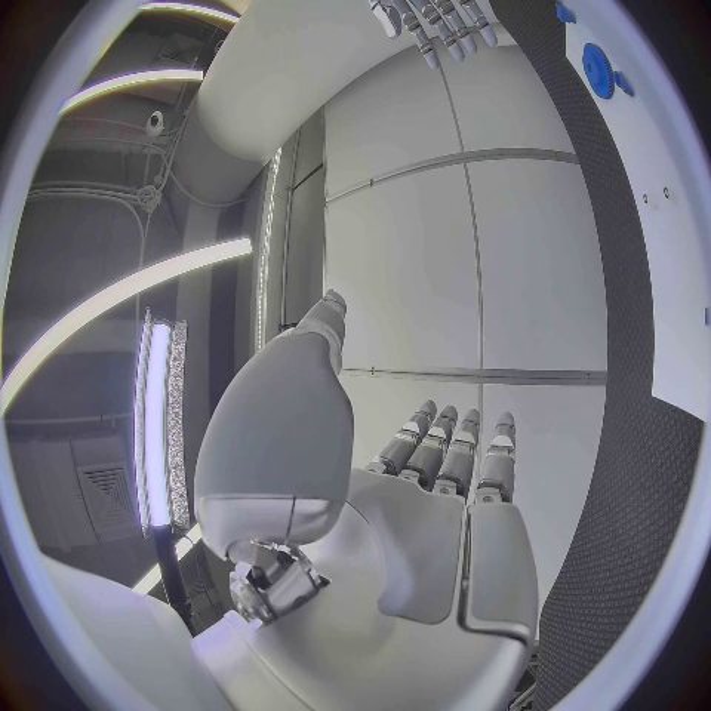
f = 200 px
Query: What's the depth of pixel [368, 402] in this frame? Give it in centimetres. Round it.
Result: around 86 centimetres
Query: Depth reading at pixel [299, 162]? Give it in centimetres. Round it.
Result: around 117 centimetres
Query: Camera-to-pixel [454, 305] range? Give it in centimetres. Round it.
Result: around 65 centimetres
